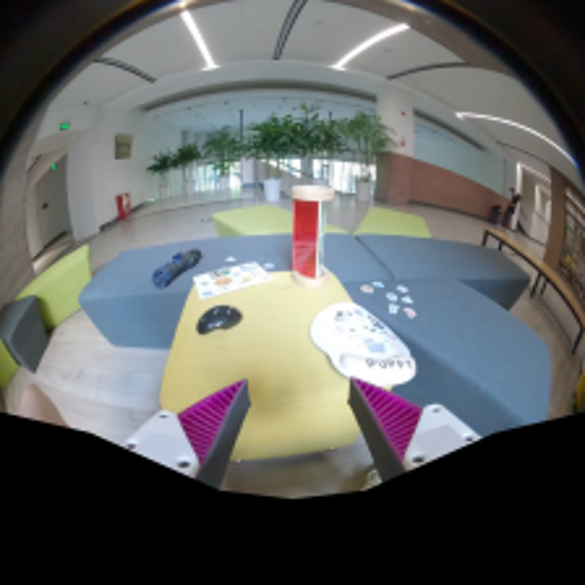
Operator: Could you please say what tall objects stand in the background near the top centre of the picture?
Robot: They are leafy green potted plants.
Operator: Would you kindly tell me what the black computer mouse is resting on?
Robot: The black mouse is resting on the yellow surface.
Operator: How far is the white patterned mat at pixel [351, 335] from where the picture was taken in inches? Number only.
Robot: 17.2
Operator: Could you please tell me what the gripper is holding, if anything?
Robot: The gripper is not holding anything; its jaws are open and empty.
